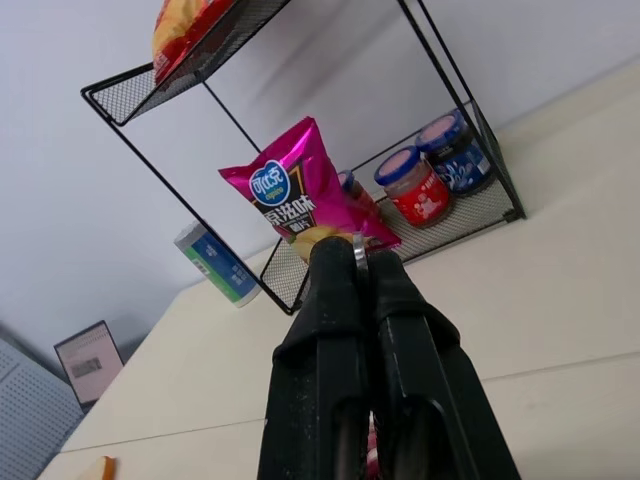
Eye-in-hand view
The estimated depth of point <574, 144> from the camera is 39.4 cm.
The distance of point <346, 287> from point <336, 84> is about 54.1 cm.
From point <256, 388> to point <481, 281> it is 26.0 cm.
